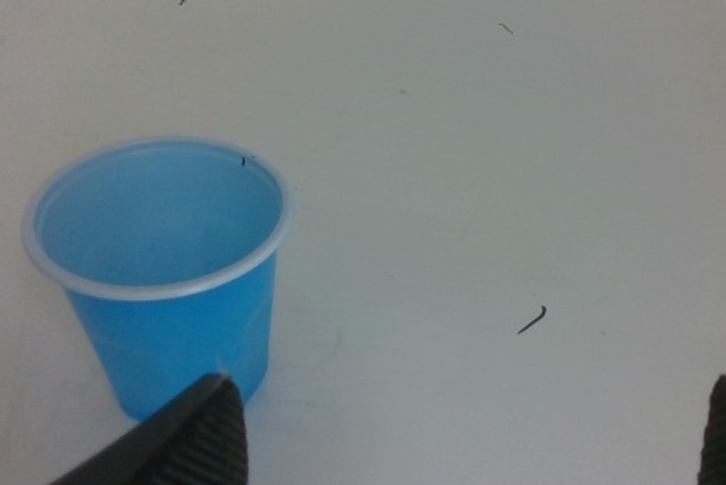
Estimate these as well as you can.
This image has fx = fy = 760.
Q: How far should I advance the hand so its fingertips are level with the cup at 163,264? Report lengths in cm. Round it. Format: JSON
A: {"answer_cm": 13}
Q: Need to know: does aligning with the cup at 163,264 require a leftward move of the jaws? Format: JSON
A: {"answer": true}
